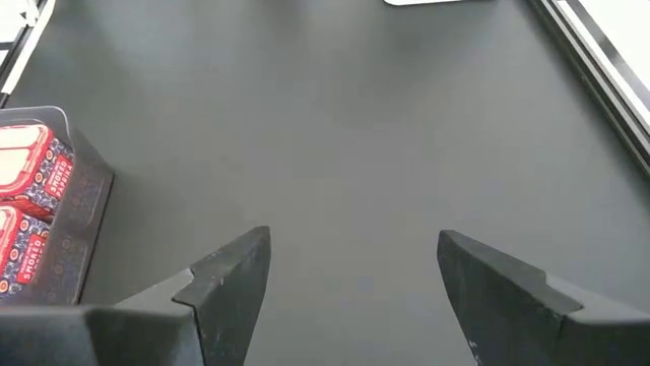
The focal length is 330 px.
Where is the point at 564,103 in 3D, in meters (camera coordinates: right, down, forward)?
(0.272, -0.093, 0.376)

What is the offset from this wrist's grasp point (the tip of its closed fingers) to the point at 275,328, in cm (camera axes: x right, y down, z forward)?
(-5.2, 10.0, 16.2)

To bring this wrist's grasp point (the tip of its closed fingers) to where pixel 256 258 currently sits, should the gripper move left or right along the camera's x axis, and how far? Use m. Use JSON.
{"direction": "left", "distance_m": 0.030}

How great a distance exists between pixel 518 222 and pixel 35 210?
1.381ft

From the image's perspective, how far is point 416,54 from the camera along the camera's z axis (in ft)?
1.393

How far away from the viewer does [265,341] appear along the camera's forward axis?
0.267 meters

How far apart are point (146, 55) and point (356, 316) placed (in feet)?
1.405

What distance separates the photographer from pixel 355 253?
30.0 centimetres

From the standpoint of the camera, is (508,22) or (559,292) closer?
(559,292)

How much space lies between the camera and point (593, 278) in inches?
11.03

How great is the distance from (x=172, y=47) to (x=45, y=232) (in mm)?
296

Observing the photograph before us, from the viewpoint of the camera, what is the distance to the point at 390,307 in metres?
0.276

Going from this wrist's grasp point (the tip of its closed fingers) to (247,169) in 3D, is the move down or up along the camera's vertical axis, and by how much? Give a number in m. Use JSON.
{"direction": "up", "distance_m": 0.035}

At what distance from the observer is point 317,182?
0.338 meters

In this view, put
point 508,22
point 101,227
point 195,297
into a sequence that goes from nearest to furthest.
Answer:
point 195,297
point 101,227
point 508,22

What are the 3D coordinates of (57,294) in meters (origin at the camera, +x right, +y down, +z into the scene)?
(-0.217, 0.088, 0.264)

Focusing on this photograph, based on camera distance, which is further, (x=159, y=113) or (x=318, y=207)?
(x=159, y=113)

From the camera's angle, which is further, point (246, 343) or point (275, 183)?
point (275, 183)

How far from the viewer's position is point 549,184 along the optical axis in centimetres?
32.6

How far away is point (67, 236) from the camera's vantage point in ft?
0.908

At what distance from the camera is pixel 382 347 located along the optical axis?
0.261m

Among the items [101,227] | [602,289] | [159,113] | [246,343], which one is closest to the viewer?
[246,343]

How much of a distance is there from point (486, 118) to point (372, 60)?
0.157 meters

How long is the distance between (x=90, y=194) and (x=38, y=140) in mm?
63

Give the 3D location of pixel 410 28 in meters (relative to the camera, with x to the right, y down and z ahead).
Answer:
(0.115, -0.212, 0.450)

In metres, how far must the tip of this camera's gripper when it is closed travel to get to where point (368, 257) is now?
0.196

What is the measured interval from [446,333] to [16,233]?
1.090ft
